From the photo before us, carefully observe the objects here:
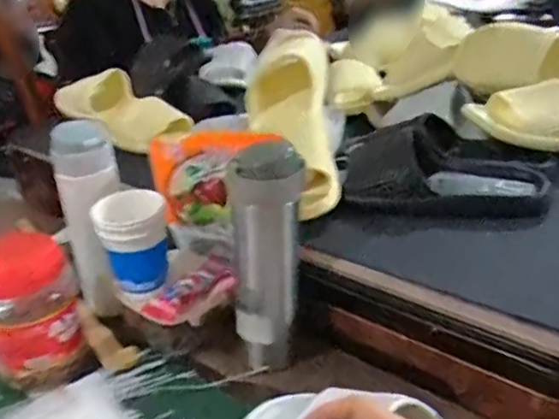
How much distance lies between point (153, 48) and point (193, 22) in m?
0.147

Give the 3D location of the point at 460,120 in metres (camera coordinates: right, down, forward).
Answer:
(0.248, -0.123, 0.822)

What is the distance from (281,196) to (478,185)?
292 millimetres

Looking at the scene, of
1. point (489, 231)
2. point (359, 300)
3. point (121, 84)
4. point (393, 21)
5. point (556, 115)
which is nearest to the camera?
point (359, 300)

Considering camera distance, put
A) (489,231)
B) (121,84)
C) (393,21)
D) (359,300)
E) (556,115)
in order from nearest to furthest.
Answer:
(359,300), (489,231), (556,115), (121,84), (393,21)

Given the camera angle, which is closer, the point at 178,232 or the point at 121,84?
the point at 178,232

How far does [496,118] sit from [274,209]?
1.337 feet

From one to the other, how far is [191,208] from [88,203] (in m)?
0.112

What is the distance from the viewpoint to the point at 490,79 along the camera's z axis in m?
1.021

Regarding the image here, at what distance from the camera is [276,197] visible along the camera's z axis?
21.69 inches

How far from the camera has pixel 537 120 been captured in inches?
30.75

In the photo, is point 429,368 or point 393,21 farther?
point 393,21

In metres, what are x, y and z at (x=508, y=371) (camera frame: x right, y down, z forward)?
(0.196, 0.139, 0.513)

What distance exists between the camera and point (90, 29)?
55.87 inches

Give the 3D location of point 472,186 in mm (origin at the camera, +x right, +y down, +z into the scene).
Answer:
(231, -27, 717)

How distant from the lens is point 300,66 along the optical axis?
0.731m

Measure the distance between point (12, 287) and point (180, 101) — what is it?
55.9cm

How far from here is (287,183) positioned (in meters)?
0.547

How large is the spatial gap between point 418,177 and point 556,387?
276 millimetres

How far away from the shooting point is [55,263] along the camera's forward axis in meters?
0.599

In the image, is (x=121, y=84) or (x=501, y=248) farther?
(x=121, y=84)

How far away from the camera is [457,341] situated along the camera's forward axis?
1.755 feet

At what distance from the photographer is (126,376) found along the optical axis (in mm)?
586
